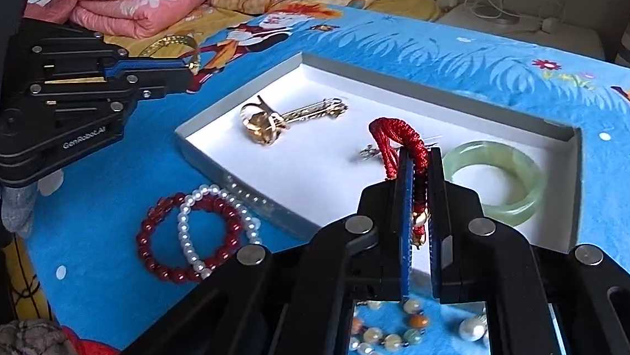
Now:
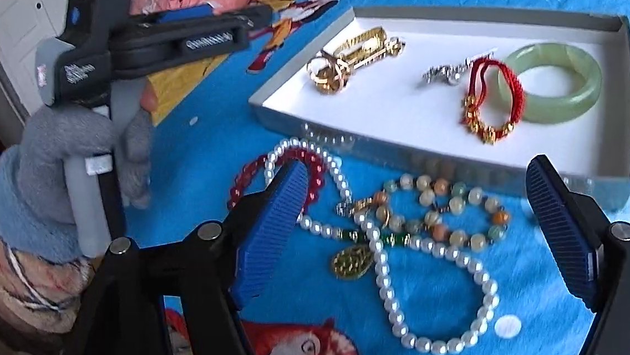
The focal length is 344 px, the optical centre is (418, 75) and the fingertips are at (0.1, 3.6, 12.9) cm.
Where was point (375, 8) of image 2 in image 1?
[324, 58]
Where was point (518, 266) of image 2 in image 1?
out of view
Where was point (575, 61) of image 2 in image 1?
[520, 167]
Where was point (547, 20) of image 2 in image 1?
[498, 116]
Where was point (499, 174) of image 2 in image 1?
[422, 274]
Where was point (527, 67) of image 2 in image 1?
[469, 163]
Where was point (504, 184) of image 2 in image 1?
[426, 286]
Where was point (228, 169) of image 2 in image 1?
[143, 198]
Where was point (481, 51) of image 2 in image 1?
[425, 135]
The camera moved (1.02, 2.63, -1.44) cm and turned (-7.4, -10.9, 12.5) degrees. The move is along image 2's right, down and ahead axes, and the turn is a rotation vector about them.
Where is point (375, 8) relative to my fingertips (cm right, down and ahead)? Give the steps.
In image 1: (324, 58)
Lens distortion: too large to triangulate
Estimated depth ≈ 36.9 cm
Right of the camera ≈ -4.6 cm
Down from the camera ≈ -7.4 cm
Offset = (right, down, depth) - fingertips = (-4.6, -7.4, 36.9) - (0.1, 3.6, 12.9) = (-4.7, -11.0, 24.0) cm
Is that point where the fingertips would close? no
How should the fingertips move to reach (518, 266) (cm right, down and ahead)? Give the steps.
In image 1: out of view, so can't triangulate
Estimated depth ≈ 14.9 cm
Right of the camera ≈ 5.1 cm
Down from the camera ≈ 9.7 cm
Offset = (right, down, depth) - fingertips = (5.1, 9.7, 14.9) - (0.1, 3.6, 12.9) = (5.0, 6.1, 2.0) cm
Is that point where the fingertips would close? no
